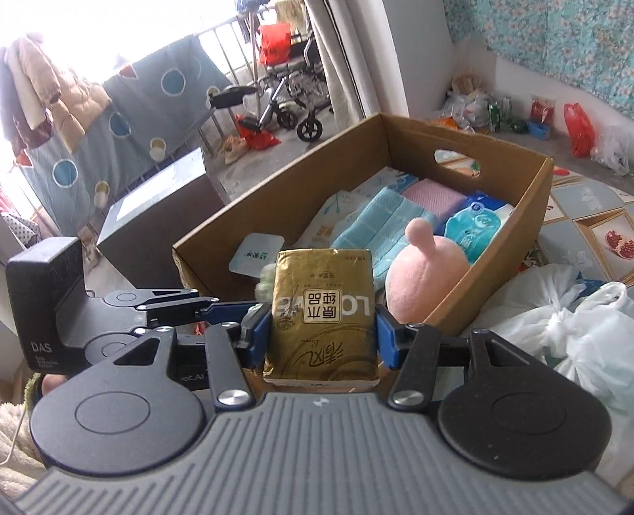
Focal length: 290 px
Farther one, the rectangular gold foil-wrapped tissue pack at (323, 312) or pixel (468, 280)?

pixel (468, 280)

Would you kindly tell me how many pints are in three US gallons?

There are 24 US pints in three US gallons.

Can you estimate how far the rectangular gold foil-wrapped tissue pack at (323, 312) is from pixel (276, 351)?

25 millimeters

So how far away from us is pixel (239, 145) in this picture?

2091 millimeters

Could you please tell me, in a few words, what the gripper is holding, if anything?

A shiny gold rectangular packet

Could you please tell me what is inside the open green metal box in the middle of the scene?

The open box is actually brown and looks like cardboard, and it holds several items, including a pink rounded object and some soft-looking packs.

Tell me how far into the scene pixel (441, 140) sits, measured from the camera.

388 millimeters

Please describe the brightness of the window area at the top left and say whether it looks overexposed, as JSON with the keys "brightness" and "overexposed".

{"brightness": "very bright", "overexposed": true}

